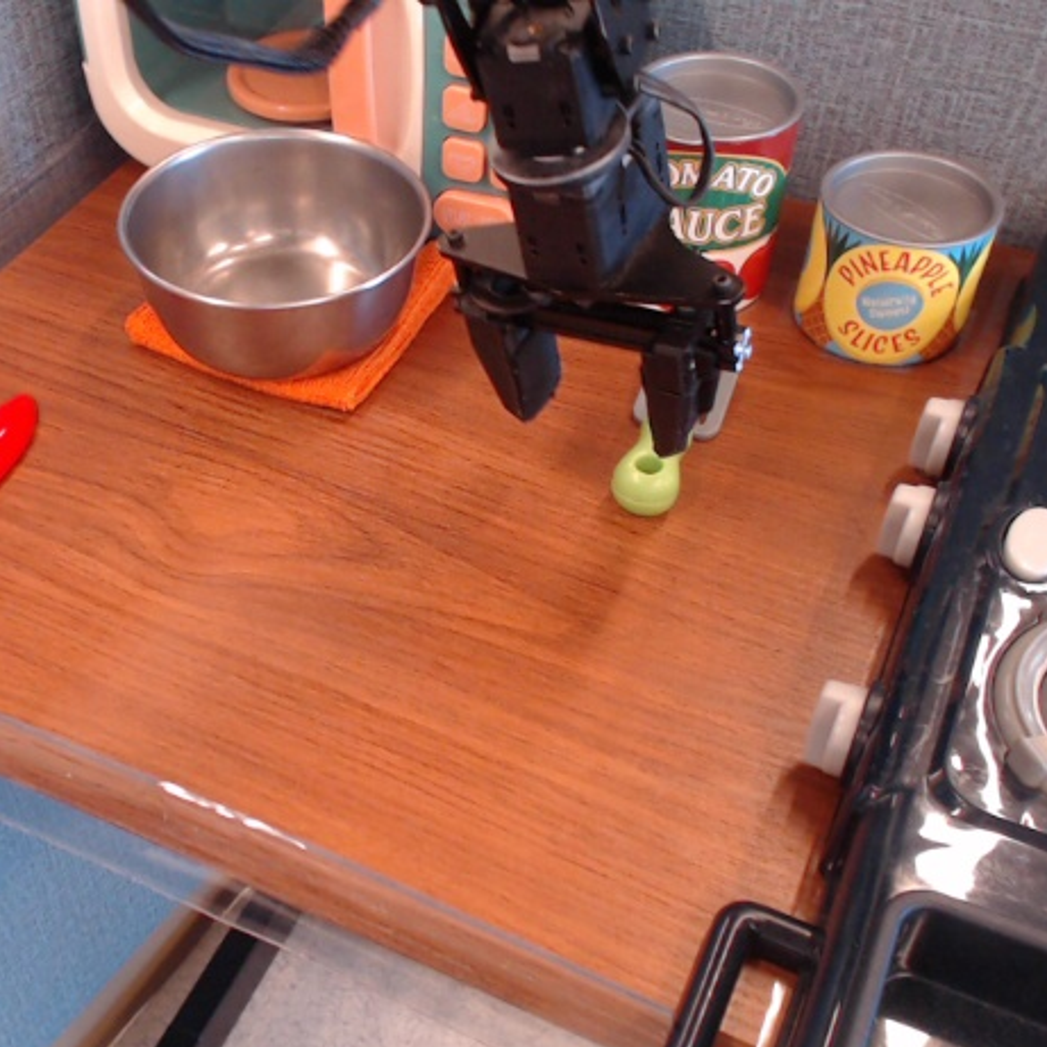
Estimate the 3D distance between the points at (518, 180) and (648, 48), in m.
0.052
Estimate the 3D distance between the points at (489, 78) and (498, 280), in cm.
8.5
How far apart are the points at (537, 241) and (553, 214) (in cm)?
1.4
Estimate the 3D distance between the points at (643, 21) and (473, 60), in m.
0.047
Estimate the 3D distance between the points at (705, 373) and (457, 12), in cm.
12.9
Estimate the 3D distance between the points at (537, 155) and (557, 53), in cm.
3.3
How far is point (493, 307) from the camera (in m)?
0.444
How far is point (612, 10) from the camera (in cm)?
34.9
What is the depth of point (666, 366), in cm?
40.9
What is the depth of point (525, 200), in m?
0.396
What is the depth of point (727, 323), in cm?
40.1
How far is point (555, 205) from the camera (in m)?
0.391
